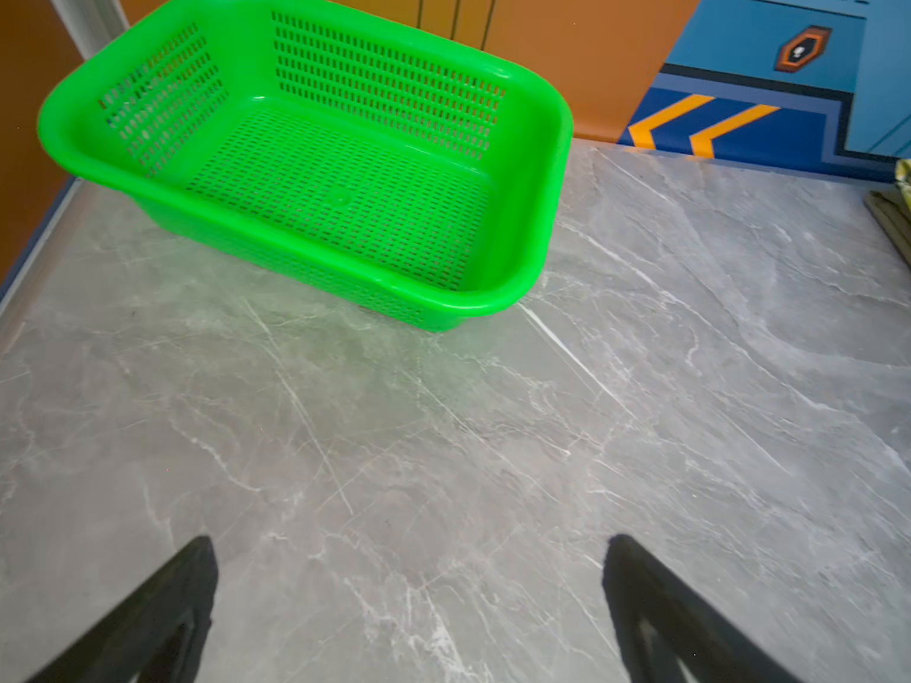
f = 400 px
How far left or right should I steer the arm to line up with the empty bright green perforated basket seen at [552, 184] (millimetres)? right by 109
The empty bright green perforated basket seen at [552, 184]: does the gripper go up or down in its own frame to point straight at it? up
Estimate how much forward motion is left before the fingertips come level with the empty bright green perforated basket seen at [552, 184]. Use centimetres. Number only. 25
